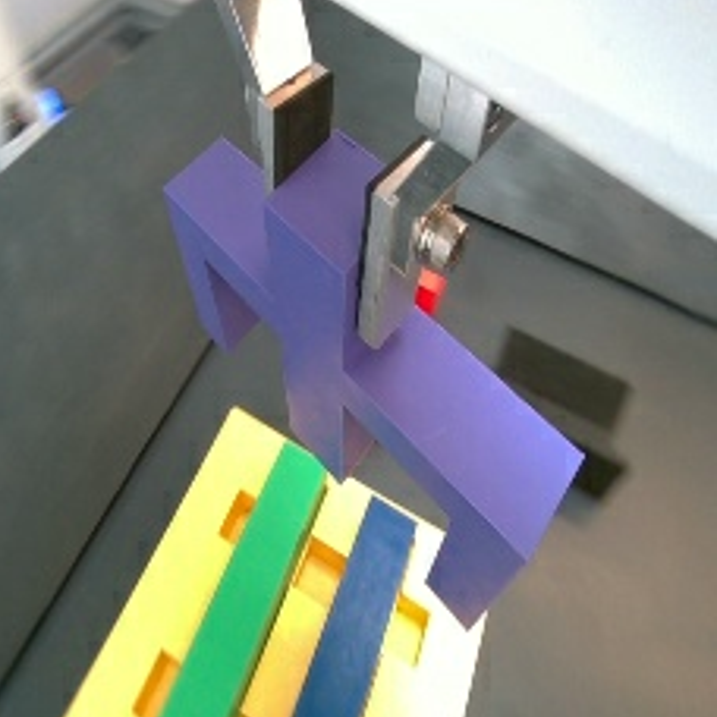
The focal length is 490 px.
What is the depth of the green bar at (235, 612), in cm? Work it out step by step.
Actual size ≈ 3.8 cm
Opposite edges: (213, 603), (268, 627)
Apparent size = √((268 − 213)² + (627 − 603)²) = 60 px
Distance from the camera = focal length × actual size / apparent size = 490 × 3.8 / 60 = 31.0 cm
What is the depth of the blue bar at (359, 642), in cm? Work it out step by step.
Actual size ≈ 3.5 cm
Opposite edges: (326, 631), (380, 649)
Apparent size = √((380 − 326)² + (649 − 631)²) = 57 px
Distance from the camera = focal length × actual size / apparent size = 490 × 3.5 / 57 = 30.1 cm
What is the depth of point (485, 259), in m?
0.587
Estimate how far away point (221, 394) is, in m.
0.496
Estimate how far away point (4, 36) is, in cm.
50.8
